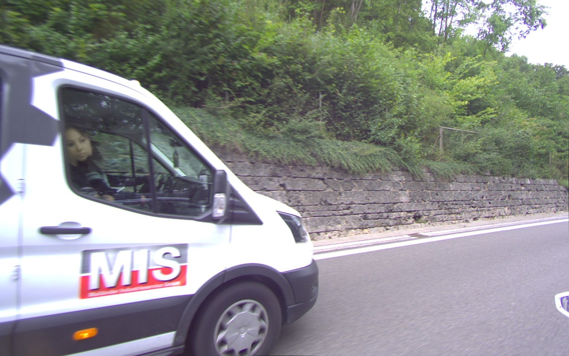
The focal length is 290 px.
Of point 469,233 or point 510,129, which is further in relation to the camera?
point 510,129

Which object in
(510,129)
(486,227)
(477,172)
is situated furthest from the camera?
(510,129)

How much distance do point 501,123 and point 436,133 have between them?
276 inches

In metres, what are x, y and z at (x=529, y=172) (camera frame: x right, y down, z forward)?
(12.27, -0.38, 14.73)

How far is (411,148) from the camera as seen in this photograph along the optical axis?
386 inches

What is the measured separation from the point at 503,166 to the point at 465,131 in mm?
3068

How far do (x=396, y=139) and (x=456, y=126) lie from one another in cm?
473

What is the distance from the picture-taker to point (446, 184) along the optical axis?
10.6 m

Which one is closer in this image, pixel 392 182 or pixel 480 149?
pixel 392 182

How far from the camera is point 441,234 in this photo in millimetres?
7966

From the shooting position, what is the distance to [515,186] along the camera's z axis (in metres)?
13.6

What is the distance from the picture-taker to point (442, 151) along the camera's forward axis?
11453 mm

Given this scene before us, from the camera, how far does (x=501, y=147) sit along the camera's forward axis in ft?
43.5

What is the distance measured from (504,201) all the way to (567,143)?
11045mm

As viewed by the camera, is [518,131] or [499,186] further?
[518,131]

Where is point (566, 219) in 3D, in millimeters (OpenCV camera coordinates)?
(11238, 1506, 11709)

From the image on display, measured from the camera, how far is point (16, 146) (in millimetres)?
2828

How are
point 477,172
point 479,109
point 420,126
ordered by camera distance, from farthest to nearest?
point 479,109 > point 477,172 > point 420,126

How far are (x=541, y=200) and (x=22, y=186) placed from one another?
19317 millimetres

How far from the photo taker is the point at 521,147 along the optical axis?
14141 mm

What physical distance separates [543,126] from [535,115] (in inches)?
68.9

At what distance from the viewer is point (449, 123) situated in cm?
1370

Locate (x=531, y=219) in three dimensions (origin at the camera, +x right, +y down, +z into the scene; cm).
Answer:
(957, 147, 1141)
